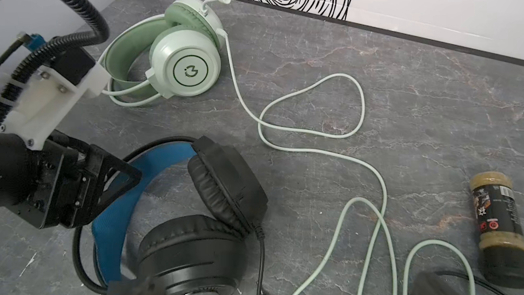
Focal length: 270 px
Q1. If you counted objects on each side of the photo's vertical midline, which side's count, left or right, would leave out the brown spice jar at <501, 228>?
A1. Left

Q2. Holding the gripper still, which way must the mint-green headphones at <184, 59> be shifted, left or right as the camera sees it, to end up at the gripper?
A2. Right

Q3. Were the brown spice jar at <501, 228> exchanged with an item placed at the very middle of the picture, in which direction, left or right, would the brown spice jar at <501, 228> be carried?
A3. Left

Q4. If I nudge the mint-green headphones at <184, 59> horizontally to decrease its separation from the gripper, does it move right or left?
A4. Right

